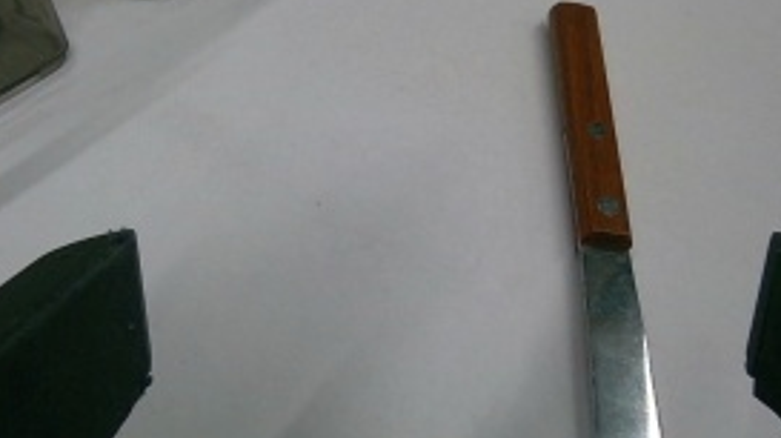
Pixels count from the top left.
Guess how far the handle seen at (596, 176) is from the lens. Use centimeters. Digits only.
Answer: 16.4
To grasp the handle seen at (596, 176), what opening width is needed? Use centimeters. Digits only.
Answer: 1.5
